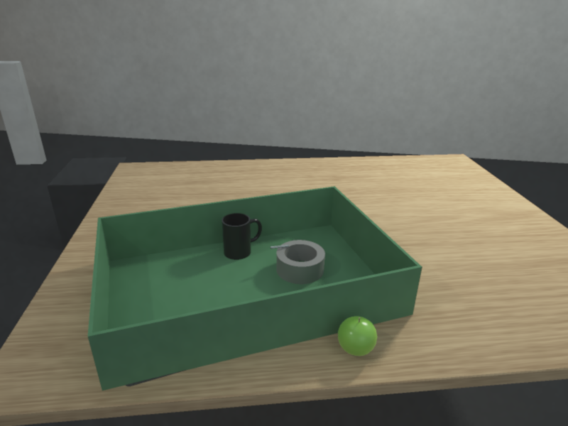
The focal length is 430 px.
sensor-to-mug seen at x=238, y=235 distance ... 101.6 cm
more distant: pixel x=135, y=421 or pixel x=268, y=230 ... Pixel x=135, y=421
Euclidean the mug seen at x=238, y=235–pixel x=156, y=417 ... 92.5 cm
